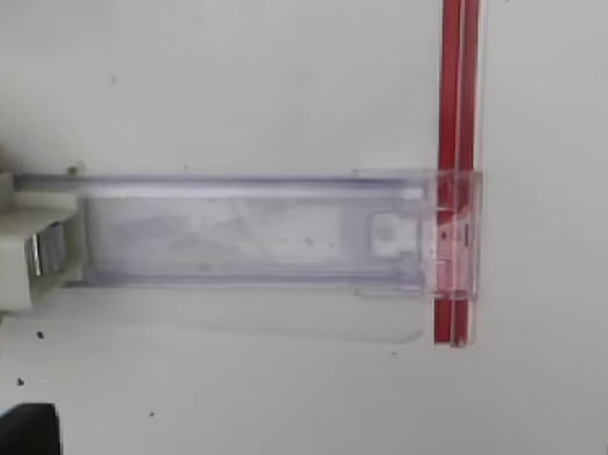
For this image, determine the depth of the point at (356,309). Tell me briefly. Estimated at 0.243 meters.
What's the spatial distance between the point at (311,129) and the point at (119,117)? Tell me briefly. ~0.056 meters
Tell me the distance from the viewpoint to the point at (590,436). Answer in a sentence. The point at (590,436) sits about 0.109 meters away.
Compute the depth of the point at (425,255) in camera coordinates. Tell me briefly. 0.236 meters, roughly.
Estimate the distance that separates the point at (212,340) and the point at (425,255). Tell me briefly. Close to 0.072 meters.
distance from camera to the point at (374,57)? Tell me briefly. Depth: 0.224 meters.
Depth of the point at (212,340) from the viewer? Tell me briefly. Roughly 0.250 meters.
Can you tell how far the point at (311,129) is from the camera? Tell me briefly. 0.230 meters from the camera.
